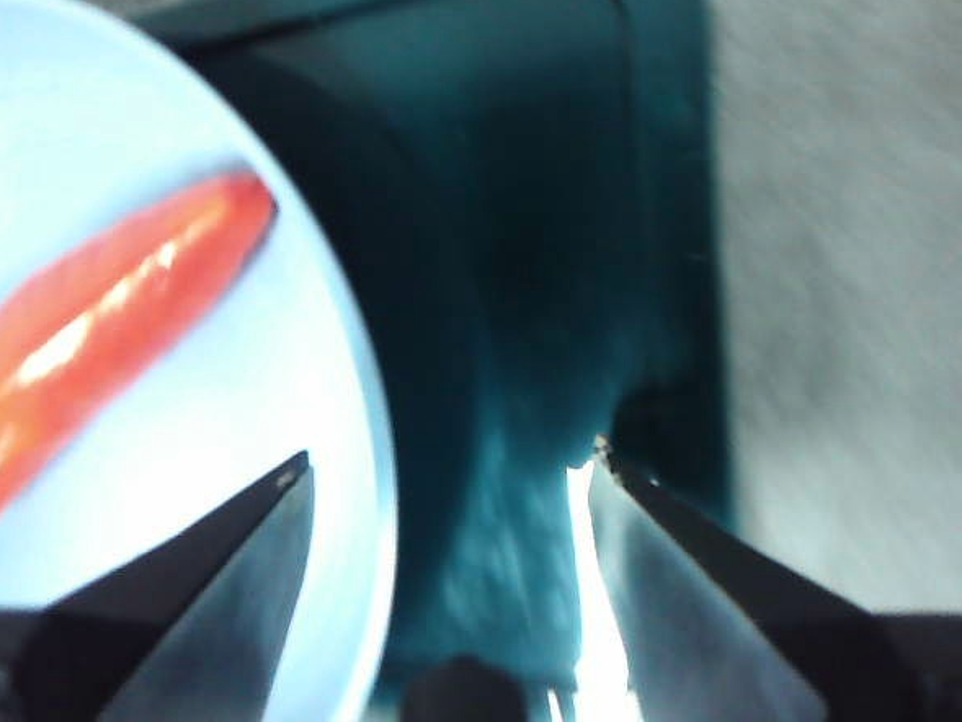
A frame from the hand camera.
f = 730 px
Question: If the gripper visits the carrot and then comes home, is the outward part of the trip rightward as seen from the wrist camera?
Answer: no

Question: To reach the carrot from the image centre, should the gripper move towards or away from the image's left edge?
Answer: towards

